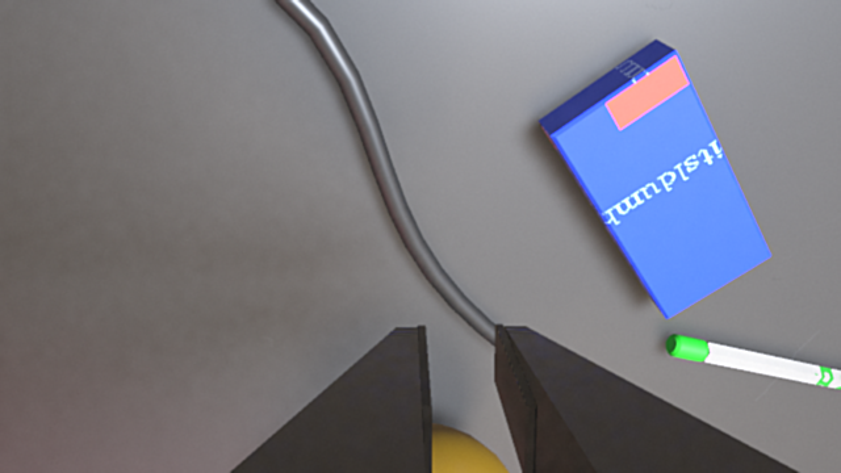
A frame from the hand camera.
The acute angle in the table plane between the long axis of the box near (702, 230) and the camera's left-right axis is 55°.
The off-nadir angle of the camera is 32°.
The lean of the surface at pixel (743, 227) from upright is 90°.
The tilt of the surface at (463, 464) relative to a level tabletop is 90°.
